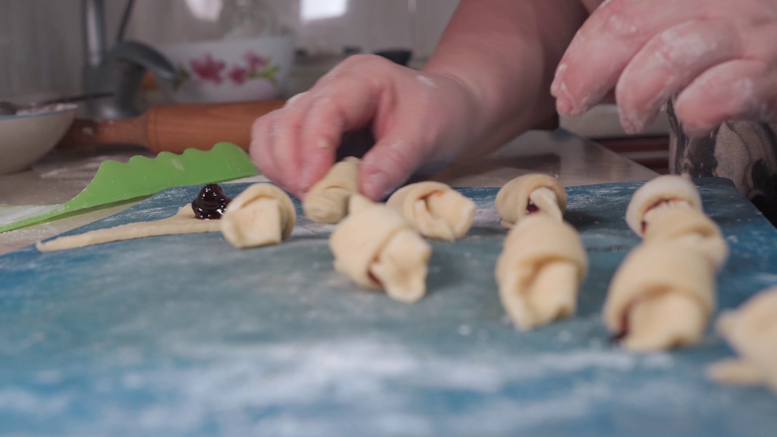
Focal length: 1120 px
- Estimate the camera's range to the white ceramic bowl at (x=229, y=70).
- About 138.4 centimetres from the camera.
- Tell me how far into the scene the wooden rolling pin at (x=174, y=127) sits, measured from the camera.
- Close to 107.9 centimetres.
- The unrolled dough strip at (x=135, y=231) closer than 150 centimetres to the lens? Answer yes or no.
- Yes
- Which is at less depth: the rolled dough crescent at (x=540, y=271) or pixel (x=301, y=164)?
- The rolled dough crescent at (x=540, y=271), by the look of it.
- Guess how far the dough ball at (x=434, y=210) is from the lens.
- Depth: 72.2 centimetres.
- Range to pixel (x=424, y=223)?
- I'd say 70.8 centimetres.
